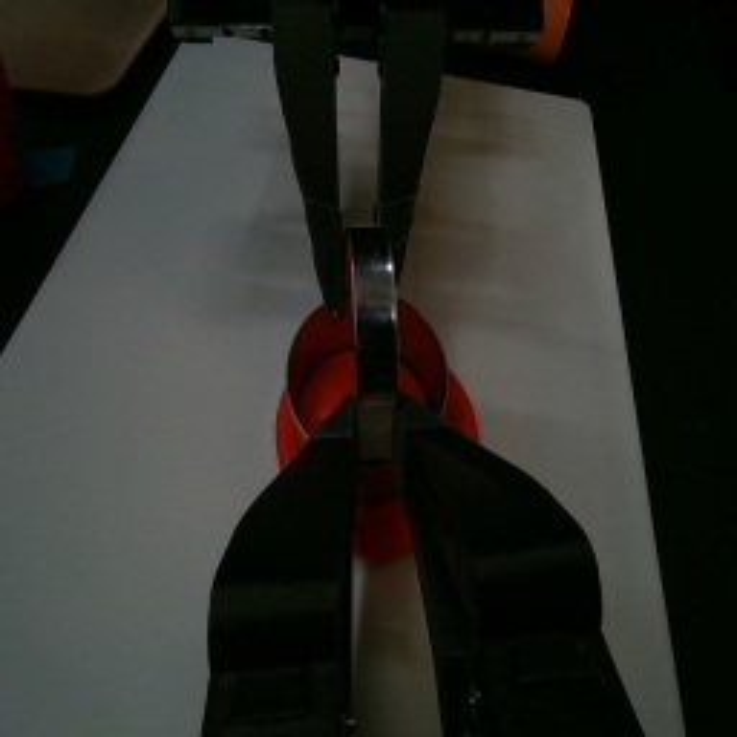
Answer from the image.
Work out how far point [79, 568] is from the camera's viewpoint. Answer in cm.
14.6 centimeters

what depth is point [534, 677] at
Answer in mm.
67 millimeters

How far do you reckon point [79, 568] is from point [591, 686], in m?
0.151 meters

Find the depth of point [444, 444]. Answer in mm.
117 millimeters

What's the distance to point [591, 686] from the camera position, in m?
0.066 meters

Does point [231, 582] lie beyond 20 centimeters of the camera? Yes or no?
no

